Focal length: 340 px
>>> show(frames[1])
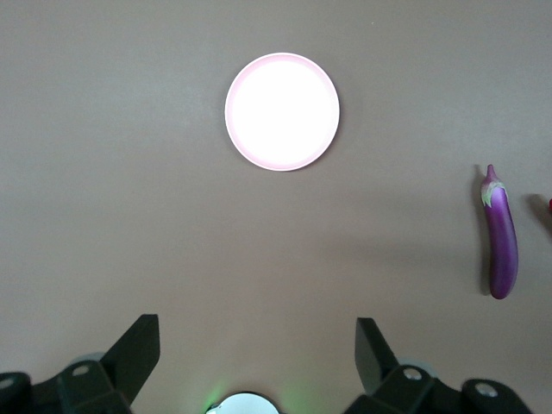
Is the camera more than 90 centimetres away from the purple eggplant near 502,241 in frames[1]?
No

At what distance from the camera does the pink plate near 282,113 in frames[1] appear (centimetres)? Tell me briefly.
Estimated at 59.5 centimetres.

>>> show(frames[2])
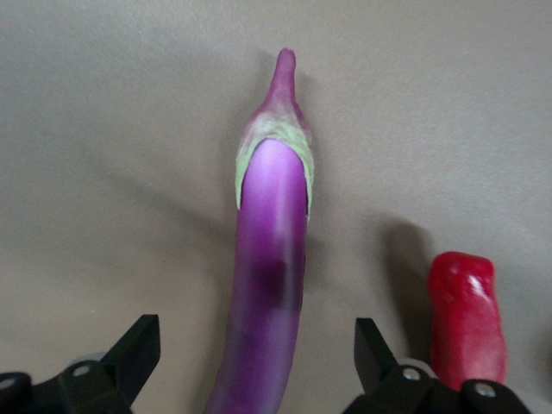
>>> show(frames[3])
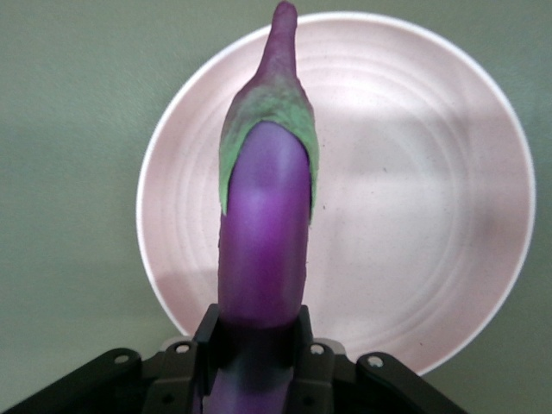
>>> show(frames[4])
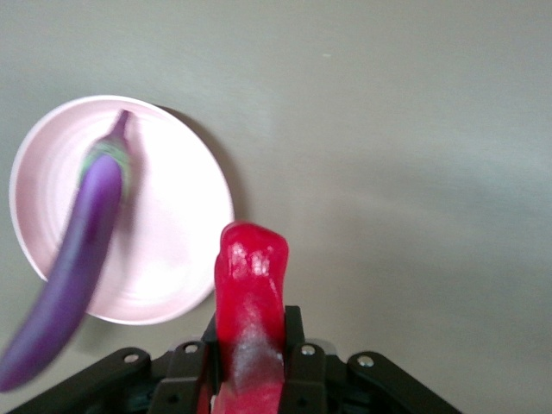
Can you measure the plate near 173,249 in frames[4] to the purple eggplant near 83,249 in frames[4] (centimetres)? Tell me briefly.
Roughly 7.0 centimetres.

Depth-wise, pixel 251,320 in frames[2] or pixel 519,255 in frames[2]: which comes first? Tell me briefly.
Going with pixel 251,320 in frames[2].

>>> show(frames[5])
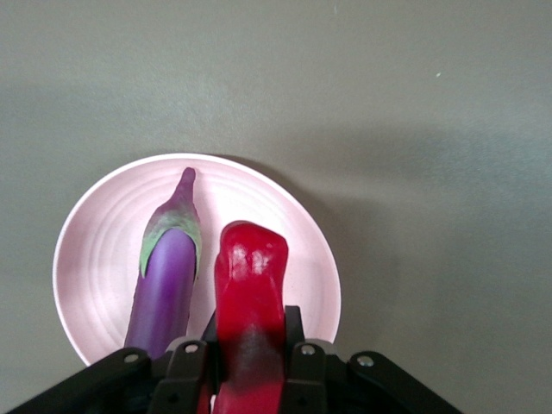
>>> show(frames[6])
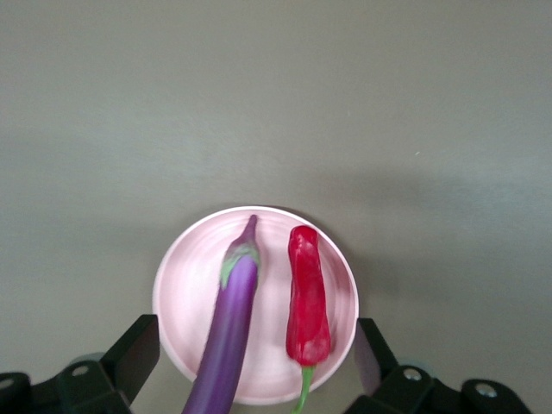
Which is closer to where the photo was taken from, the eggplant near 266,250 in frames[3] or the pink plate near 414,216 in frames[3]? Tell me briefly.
The eggplant, it seems.

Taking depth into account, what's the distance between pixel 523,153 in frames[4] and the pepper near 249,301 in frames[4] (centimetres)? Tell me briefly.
Roughly 25.2 centimetres in a straight line.

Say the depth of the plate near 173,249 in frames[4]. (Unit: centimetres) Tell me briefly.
Somewhere near 29.8 centimetres.

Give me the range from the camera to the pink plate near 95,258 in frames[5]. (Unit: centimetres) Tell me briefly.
About 24.2 centimetres from the camera.

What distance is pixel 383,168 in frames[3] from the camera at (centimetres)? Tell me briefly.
About 17.9 centimetres.

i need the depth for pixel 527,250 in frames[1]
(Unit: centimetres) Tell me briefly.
The camera is 61.7 centimetres from pixel 527,250 in frames[1].

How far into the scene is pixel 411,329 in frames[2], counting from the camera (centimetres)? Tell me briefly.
19.7 centimetres or so.

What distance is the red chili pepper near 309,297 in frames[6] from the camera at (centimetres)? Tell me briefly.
Roughly 29.9 centimetres from the viewpoint.

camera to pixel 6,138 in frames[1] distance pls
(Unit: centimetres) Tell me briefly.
The depth is 64.7 centimetres.

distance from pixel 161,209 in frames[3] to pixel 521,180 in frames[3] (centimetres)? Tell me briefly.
About 18.1 centimetres, straight-line.

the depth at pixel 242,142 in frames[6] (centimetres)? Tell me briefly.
Around 33.0 centimetres.

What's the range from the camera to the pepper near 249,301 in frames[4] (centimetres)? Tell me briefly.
About 12.0 centimetres.

